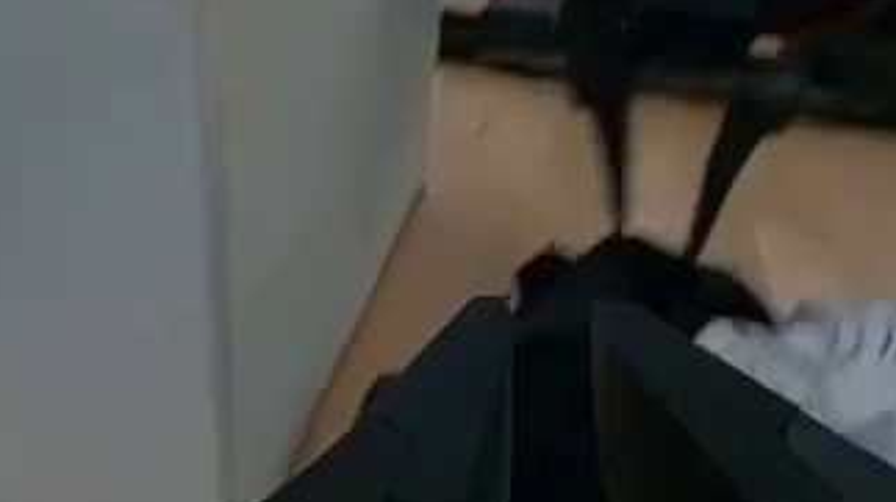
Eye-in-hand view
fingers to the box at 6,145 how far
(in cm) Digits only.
14.2
